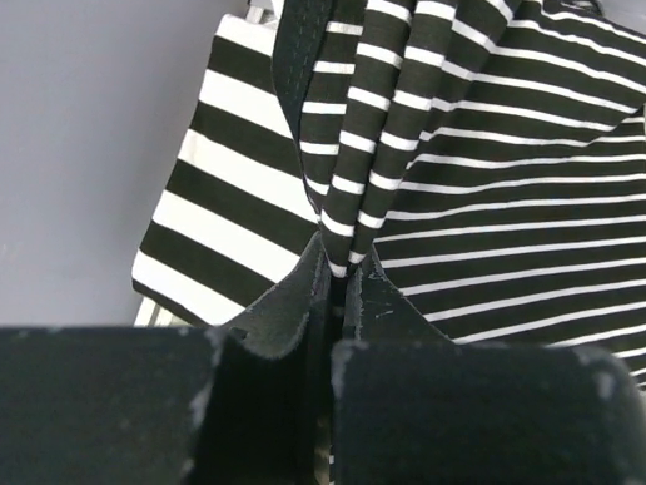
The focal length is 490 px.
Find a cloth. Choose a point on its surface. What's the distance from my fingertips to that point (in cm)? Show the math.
Where the fingertips would meet: pixel (348, 245), depth ≈ 14.9 cm
Cloth: pixel (471, 124), depth ≈ 20.1 cm
Ahead = object depth - fingertip depth = 20.1 - 14.9 = 5.2 cm
Right of the fingertips ≈ 4.8 cm
Down from the fingertips ≈ -4.3 cm
Straight-line distance = sqrt(ahead^2 + right^2 + down^2) = sqrt(5.2^2 + 4.8^2 + (-4.3)^2) = 8.3 cm
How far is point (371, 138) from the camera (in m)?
0.109
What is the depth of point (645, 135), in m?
0.242
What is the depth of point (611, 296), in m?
0.231
